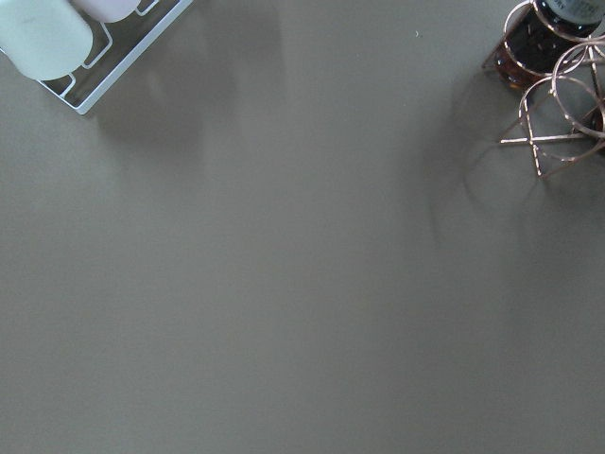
[request] the spot at (x=475, y=434) further than 7 in from cam
[reply] yes
[request] Tell me the distance from the camera to the spot at (x=378, y=178). No need to be exact.
[reply] around 18 in
[request] How distant is the spot at (x=309, y=347) from the spot at (x=454, y=189)? No need to be exact.
[reply] around 9 in
[request] Estimate how far from the lens the spot at (x=189, y=262) is. No need to be exact.
[reply] around 18 in
[request] What is the direct line distance between the spot at (x=404, y=255) and the spot at (x=12, y=217)? No need to be exact.
[reply] around 16 in
[request] How far is the spot at (x=309, y=347) from me, looking through this camera? No need to be exact.
[reply] around 17 in
